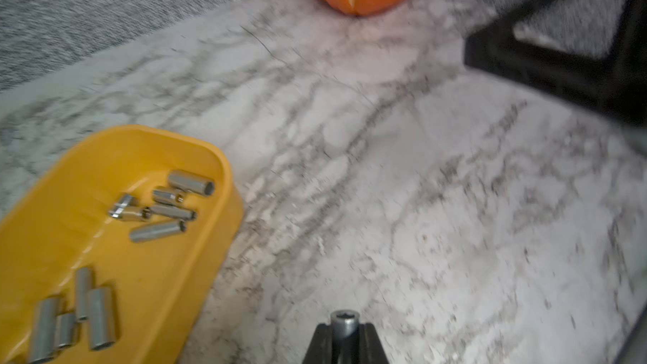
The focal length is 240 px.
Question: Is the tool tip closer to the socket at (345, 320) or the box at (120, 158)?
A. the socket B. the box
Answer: A

